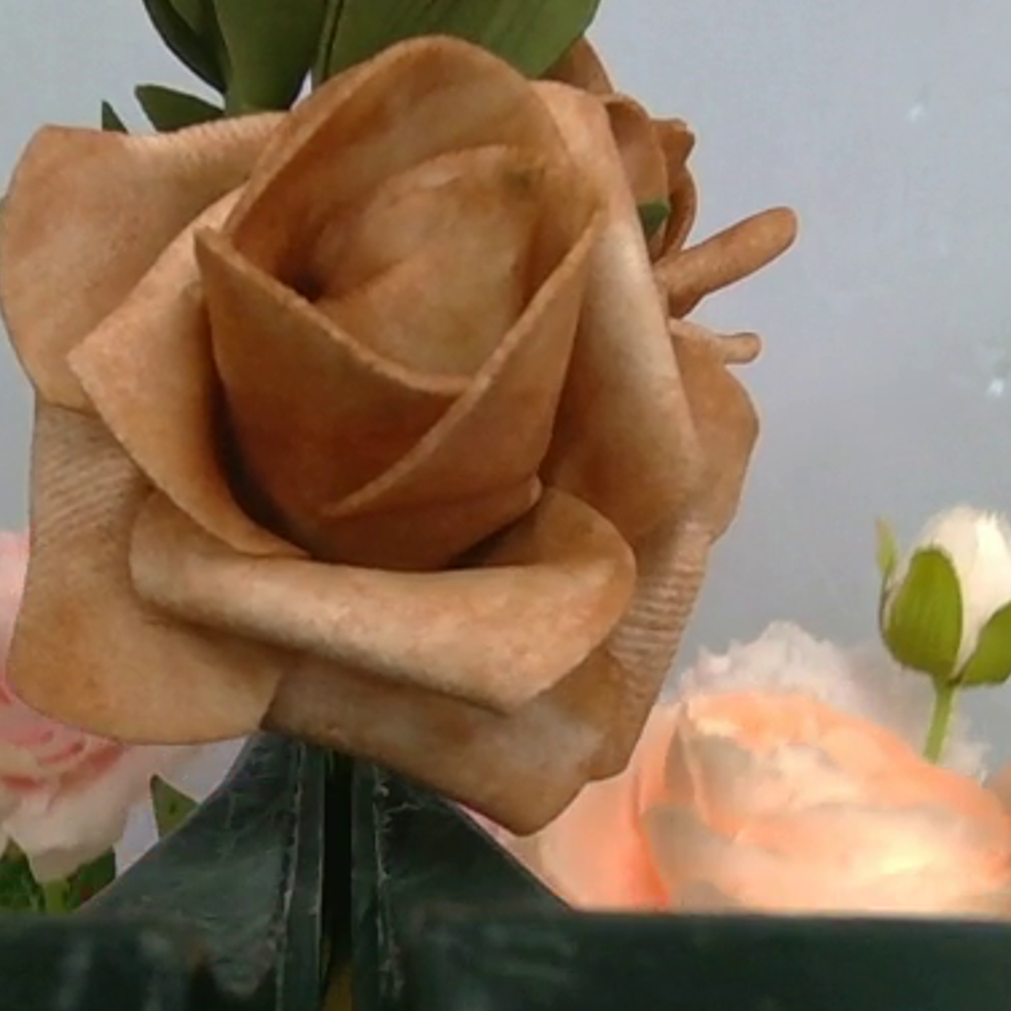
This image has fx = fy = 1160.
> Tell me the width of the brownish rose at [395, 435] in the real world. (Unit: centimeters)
5.7
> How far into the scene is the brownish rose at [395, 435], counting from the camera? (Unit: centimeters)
7.7
